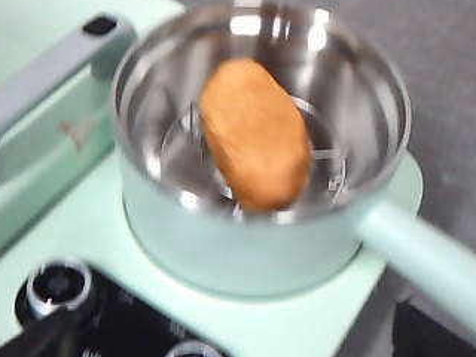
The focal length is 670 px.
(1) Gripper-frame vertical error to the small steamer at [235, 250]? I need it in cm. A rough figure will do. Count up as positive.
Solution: -8
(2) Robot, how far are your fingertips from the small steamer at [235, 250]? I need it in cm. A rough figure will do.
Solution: 20
